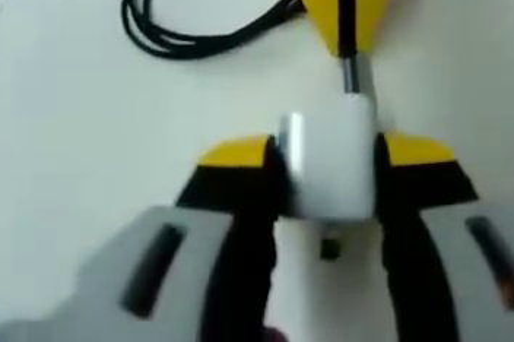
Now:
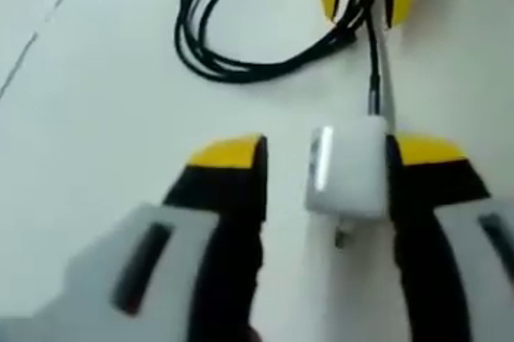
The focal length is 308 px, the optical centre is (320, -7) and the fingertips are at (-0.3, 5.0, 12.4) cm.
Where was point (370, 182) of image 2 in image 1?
[354, 182]
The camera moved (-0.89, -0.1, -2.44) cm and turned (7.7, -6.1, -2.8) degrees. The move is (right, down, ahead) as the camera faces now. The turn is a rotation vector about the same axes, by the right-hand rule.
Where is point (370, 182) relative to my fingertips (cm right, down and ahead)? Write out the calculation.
Same point in image 1: (354, 182)
Lens distortion: noticeable, but triangulation still works here
With the camera's turn undone = (354, 182) rotated by (-7.7, 6.1, 2.8) degrees = (381, 251)
Parallax in y = 251 - 182 = 69 px
Pixels from centre = 251 - (-7) = 258 px
Depth = (focal length * move down - pixels from centre * move ahead) / parallax = (308 * (-0.1) - 258 * (-2.44)) / 69 = (-30.8 - (-629.52)) / 69 = 598.72 / 69 = 8.7 cm
Right of the camera: about 1.6 cm
Down from the camera: about 6.2 cm
From the fingertips = (right, down, depth) - fingertips = (1.6, 6.2, 8.7) - (-0.3, 5.0, 12.4) = (1.9, 1.2, -3.7) cm
Between the fingers? maybe
